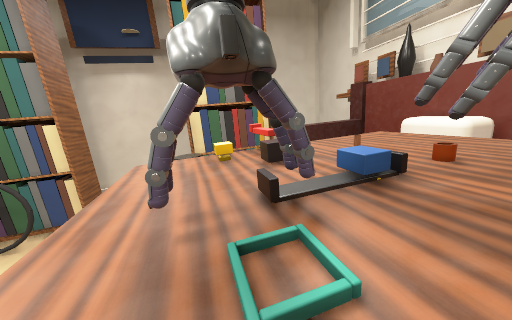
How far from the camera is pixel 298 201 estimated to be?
281mm

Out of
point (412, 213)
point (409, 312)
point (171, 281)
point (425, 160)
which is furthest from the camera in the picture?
point (425, 160)

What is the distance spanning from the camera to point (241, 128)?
2233 millimetres

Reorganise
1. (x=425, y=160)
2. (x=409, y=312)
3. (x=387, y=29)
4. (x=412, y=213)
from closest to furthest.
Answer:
(x=409, y=312)
(x=412, y=213)
(x=425, y=160)
(x=387, y=29)

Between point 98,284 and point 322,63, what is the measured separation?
352.4cm

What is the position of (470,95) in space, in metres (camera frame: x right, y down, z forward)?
(0.271, -0.081, 0.247)

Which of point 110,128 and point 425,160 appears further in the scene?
point 110,128

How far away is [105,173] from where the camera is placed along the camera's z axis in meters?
2.561

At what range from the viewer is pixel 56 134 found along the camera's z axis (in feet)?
5.728

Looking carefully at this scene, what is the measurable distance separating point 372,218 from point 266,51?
0.214 metres

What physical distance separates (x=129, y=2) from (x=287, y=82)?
7.096 ft

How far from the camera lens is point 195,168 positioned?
1.715 feet

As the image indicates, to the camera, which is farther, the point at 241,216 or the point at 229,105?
the point at 229,105

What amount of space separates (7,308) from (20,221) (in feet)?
8.514

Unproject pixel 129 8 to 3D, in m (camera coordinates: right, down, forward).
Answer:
(-1.418, -1.698, 2.197)

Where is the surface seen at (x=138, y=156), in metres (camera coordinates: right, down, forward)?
(-1.580, -0.047, 2.637)

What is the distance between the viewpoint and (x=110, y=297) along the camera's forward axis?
151 mm

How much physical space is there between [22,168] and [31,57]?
0.959 m

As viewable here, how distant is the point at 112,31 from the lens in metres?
2.192

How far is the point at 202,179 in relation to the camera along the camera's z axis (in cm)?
42.3

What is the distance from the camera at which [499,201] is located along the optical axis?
234 mm

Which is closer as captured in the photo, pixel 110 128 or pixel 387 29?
pixel 387 29

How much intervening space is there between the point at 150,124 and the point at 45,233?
1.510 metres
